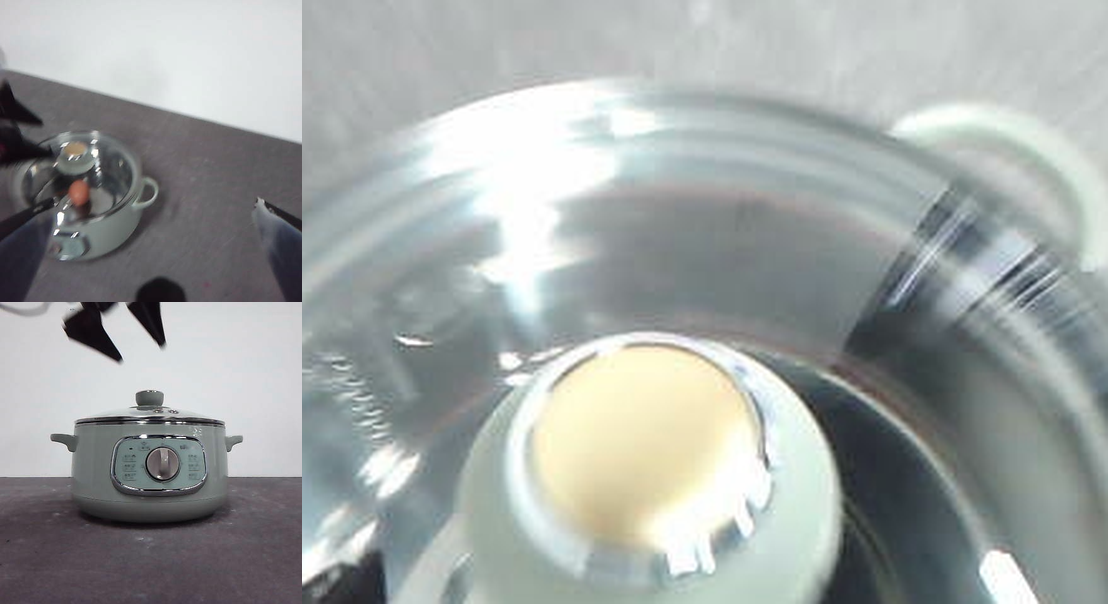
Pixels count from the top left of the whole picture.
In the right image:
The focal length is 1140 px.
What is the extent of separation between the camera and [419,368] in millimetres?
297

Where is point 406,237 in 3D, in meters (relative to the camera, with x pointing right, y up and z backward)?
(-0.072, 0.015, -0.285)

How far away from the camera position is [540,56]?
1.609 feet

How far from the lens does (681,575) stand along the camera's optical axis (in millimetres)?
193

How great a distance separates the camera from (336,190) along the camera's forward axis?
11.19 inches

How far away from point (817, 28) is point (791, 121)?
0.709 ft

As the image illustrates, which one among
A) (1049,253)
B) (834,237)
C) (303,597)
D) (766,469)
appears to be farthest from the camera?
(834,237)

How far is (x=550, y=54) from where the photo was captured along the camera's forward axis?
49.1 centimetres

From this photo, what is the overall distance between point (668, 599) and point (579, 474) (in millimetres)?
28

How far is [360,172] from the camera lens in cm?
28.7

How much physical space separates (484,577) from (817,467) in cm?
6.4

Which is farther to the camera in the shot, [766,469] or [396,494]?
[396,494]

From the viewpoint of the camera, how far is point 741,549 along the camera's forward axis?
0.640ft

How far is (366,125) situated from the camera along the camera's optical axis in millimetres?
472

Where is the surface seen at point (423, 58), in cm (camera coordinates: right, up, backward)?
(-11.6, 10.0, -48.9)

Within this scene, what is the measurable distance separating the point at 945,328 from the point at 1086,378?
4.0 cm

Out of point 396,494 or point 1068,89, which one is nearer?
point 396,494
